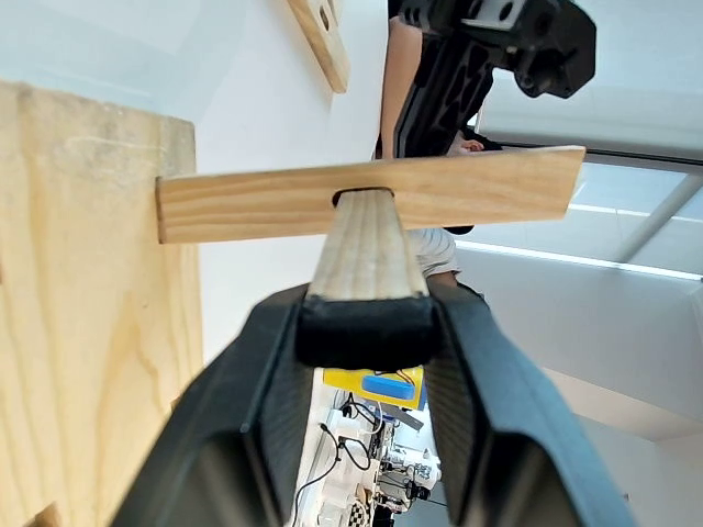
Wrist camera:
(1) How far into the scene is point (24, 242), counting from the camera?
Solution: 4.5 inches.
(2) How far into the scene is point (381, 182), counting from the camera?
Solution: 6.3 inches.
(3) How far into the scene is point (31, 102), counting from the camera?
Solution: 4.4 inches.
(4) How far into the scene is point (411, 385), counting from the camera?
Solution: 24.7 inches.
